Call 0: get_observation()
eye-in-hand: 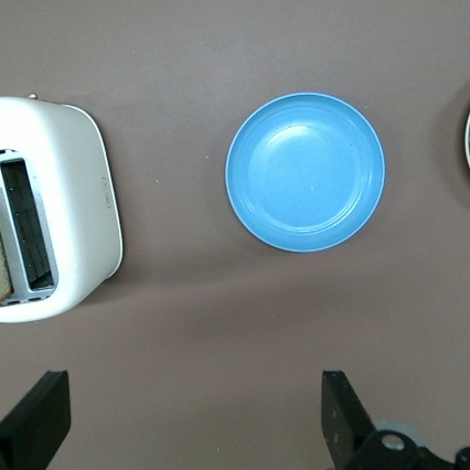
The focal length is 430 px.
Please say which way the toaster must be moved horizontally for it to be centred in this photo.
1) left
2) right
2) right
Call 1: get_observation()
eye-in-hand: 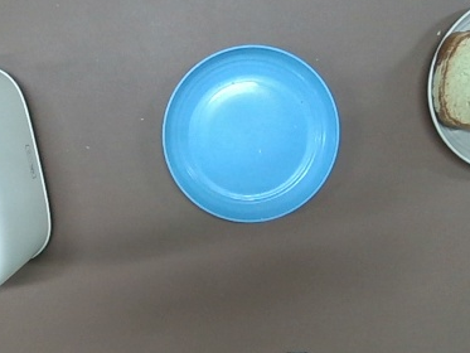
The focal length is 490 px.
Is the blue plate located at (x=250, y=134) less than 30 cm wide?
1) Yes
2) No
1) Yes
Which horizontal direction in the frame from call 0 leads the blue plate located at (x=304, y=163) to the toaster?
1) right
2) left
2) left
